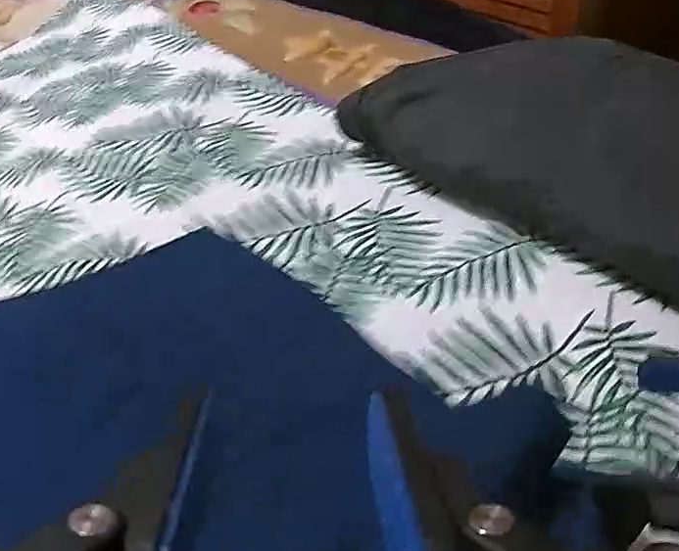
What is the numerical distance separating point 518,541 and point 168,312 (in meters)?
0.29

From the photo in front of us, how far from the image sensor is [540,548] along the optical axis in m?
0.08

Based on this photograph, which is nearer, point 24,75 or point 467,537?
point 467,537

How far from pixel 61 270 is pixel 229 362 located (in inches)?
7.83

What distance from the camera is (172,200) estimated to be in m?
0.50

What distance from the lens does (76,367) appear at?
30.2cm

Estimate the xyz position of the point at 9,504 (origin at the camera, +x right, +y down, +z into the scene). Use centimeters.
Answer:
(-15.1, 10.9, 23.5)

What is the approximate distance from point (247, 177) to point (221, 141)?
72mm

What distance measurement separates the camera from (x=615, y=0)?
668mm

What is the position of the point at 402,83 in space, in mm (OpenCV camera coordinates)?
(52, -155, 469)

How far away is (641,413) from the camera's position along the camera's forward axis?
306mm

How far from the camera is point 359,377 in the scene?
0.985 ft

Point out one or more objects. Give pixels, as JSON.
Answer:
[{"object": "garment", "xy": [68, 384]}]

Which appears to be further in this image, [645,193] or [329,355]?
[645,193]

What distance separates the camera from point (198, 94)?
642 millimetres

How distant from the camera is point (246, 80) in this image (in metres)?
0.66

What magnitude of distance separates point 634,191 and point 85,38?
0.78 metres

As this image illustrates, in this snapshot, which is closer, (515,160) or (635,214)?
(635,214)
